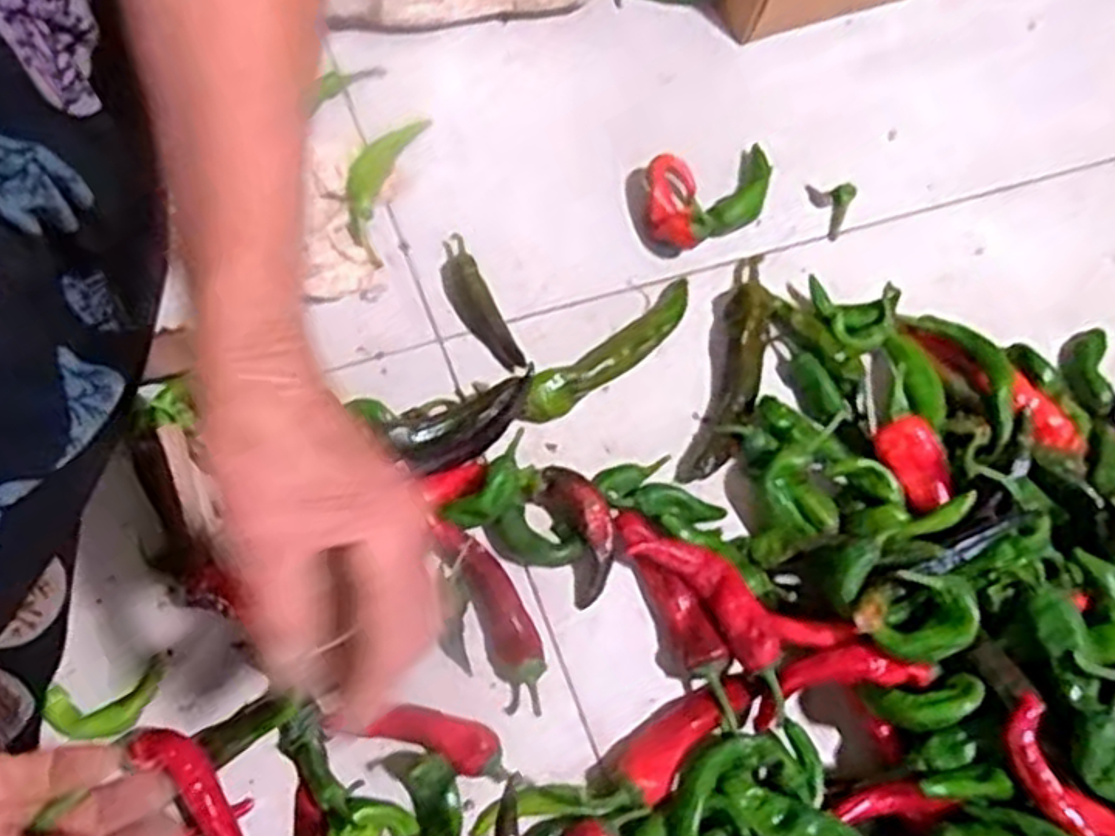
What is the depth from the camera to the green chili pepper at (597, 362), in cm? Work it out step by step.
Edges: (519, 415), (689, 301)
True size parallel to the image plane ≈ 12.6 cm
Size in the image = √((689 − 519)² + (415 − 301)²) = 205 px
Focal length ≈ 930 px
Distance = focal length × true size / size in the image = 930 × 12.6 / 205 = 57.2 cm
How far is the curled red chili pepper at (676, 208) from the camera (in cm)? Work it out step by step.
Edges: (669, 153), (675, 252)
True size parallel to the image plane ≈ 6.5 cm
Size in the image = √((675 − 669)² + (252 − 153)²) = 99 px
Distance = focal length × true size / size in the image = 930 × 6.5 / 99 = 61.1 cm
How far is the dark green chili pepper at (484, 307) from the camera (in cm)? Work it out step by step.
Edges: (449, 237), (521, 373)
True size parallel to the image plane ≈ 9.7 cm
Size in the image = √((521 − 449)² + (373 − 237)²) = 154 px
Distance = focal length × true size / size in the image = 930 × 9.7 / 154 = 58.6 cm
